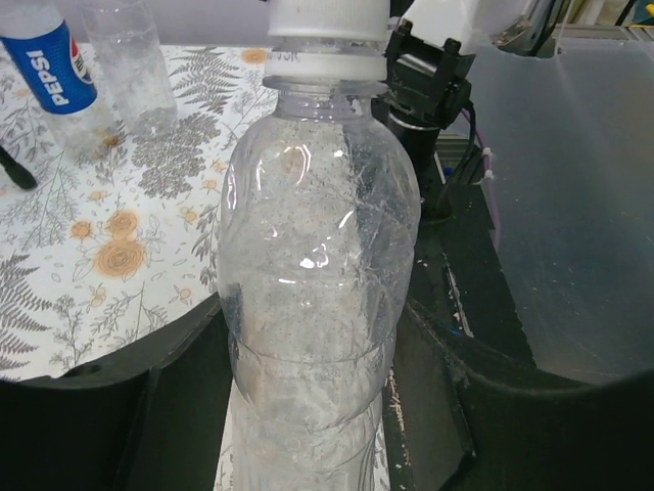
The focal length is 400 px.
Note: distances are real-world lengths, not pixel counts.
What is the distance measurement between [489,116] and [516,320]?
30.5 centimetres

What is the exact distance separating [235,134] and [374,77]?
42.1 cm

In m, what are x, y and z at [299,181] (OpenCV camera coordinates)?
(-0.004, -0.016, 0.094)

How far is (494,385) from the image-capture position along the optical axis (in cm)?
6.5

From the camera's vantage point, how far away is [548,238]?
43.0cm

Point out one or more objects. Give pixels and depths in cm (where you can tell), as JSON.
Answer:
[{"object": "bare clear plastic bottle", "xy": [128, 67]}, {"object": "clear plastic drink bottle", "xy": [318, 266]}, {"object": "blue-and-white labelled Pepsi bottle", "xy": [46, 67], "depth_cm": 35.4}]

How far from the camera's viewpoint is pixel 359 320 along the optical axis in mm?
102

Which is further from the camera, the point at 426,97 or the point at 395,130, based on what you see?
the point at 395,130

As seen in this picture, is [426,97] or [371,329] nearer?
[371,329]

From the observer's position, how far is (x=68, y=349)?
0.33 metres

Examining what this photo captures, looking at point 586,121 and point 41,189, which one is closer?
point 41,189

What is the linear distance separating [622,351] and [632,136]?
1.101ft

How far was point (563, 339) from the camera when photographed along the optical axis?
1.198 ft

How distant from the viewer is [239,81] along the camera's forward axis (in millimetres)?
548

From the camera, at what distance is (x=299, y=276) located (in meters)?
0.10

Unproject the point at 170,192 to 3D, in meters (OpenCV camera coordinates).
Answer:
(-0.160, -0.061, 0.429)

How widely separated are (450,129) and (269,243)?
1.608 feet

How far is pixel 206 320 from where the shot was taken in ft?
0.35
